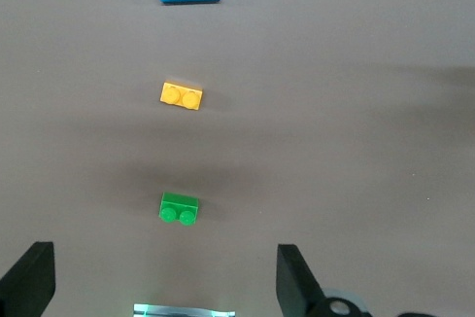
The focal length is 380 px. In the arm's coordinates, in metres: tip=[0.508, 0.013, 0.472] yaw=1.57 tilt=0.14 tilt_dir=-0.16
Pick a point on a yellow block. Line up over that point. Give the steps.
Yellow block: at (181, 95)
Where the gripper would land: (191, 81)
Gap right in the image ≈ -0.016 m
Gap up in the image ≈ -0.017 m
Image right, in the arm's axes = (cos(yaw), sin(yaw)) = (cos(1.57), sin(1.57)) = (0.001, 1.000)
Image up, in the arm's axes = (-sin(yaw), cos(yaw)) = (-1.000, 0.001)
Move = gap right × image right + gap up × image up = -0.016 × (0.001, 1.000) + (-0.017) × (-1.000, 0.001) = (0.017, -0.016) m
New position = tip + move = (0.508, 0.013) + (0.017, -0.016) = (0.525, -0.003) m
Length of the move = √(0.017² + (-0.016)²) = 0.023 m
Already lined up (within 0.02 m)? 0.023 ≥ 0.02, so no
